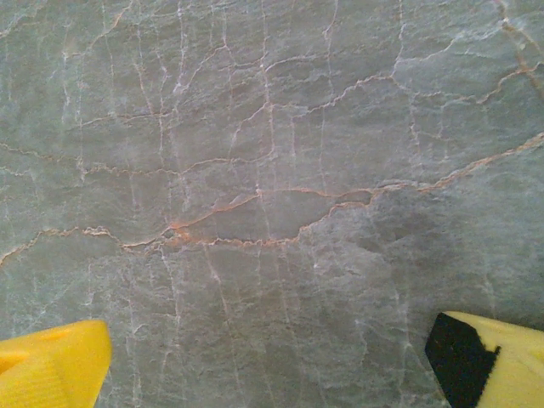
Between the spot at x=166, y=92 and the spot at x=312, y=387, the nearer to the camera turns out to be the spot at x=312, y=387.
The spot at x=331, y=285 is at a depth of 10.4 centimeters.
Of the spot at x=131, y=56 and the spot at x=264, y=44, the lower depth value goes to the spot at x=264, y=44.
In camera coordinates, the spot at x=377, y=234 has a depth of 10.0 centimeters.
